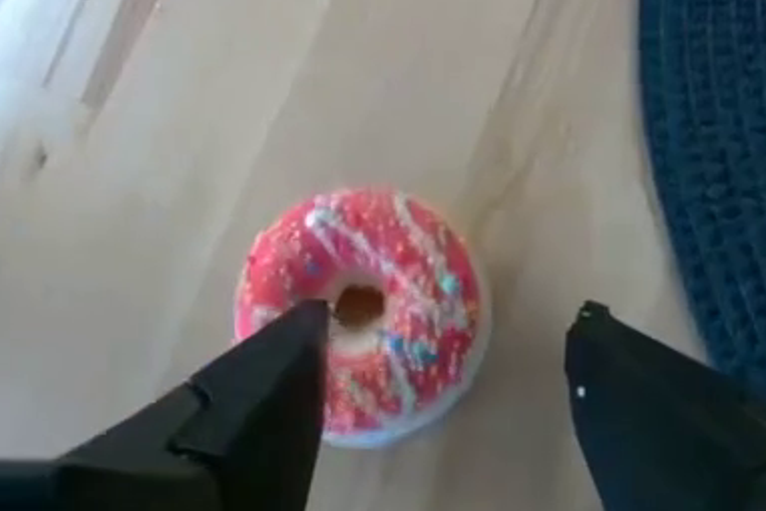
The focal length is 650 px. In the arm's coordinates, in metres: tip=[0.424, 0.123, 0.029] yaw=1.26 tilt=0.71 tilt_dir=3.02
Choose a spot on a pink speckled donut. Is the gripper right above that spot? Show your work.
Pink speckled donut: pixel (363, 309)
Going straight down, the gripper lands at: (463, 347)
Offset right in the picture ~ -0.020 m
Offset up in the picture ~ 0.008 m
Picture right, in the arm's axes = (cos(yaw), sin(yaw)) = (cos(1.26), sin(1.26)) = (0.306, 0.952)
Picture up, in the arm's axes = (-sin(yaw), cos(yaw)) = (-0.952, 0.306)
Move = offset right * picture right + offset up * picture up = -0.020 * (0.306, 0.952) + 0.008 * (-0.952, 0.306) = (-0.014, -0.017) m
New position = tip + move = (0.424, 0.123) + (-0.014, -0.017) = (0.410, 0.106) m
Distance to move = sqrt((-0.014)**2 + (-0.017)**2) = 0.022 m
Lined up (within 0.02 m)? 0.022 >= 0.02, so no
